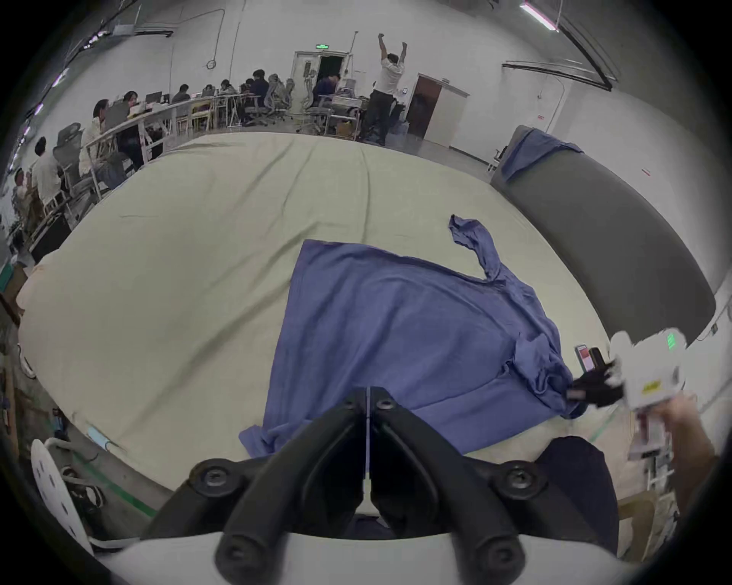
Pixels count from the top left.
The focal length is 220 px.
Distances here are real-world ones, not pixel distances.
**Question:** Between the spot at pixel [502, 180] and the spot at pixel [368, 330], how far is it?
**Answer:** 142.0 centimeters

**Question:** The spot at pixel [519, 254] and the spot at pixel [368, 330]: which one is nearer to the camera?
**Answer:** the spot at pixel [368, 330]

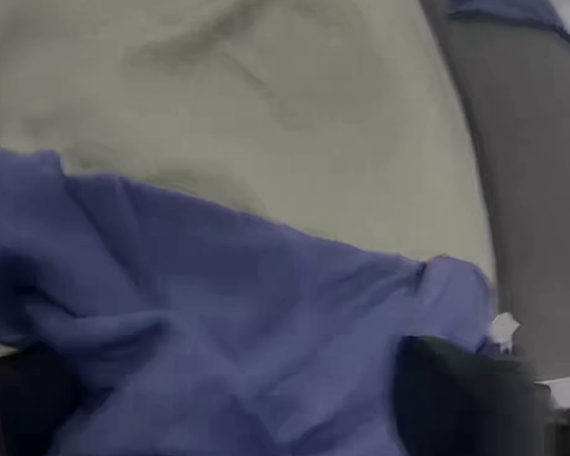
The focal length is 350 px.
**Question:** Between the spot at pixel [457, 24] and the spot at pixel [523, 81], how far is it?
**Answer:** 36.9 centimeters

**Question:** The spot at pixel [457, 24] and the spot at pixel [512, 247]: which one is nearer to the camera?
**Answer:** the spot at pixel [512, 247]

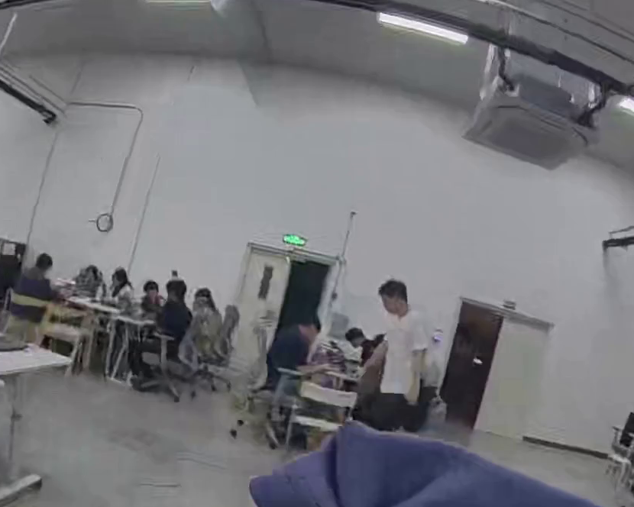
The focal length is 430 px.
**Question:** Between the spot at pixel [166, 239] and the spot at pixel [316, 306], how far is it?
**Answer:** 282.6 centimeters

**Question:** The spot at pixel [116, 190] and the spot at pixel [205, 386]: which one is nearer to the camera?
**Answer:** the spot at pixel [205, 386]

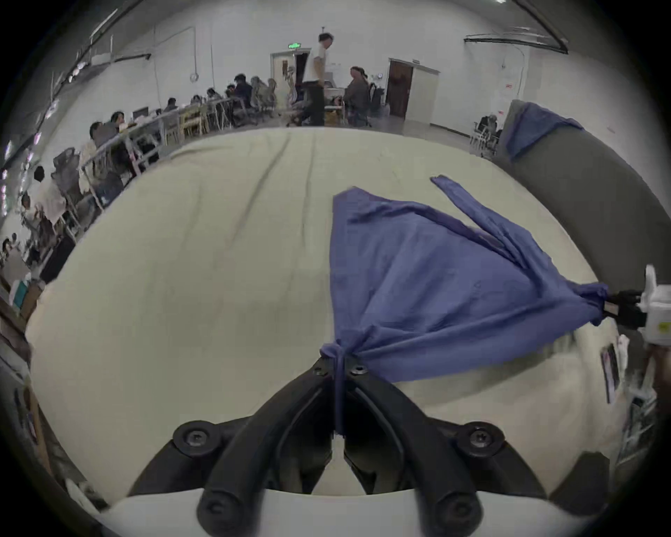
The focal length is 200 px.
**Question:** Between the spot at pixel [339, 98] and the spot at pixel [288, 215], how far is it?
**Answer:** 336.2 centimeters

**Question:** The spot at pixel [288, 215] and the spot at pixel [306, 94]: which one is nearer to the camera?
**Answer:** the spot at pixel [288, 215]

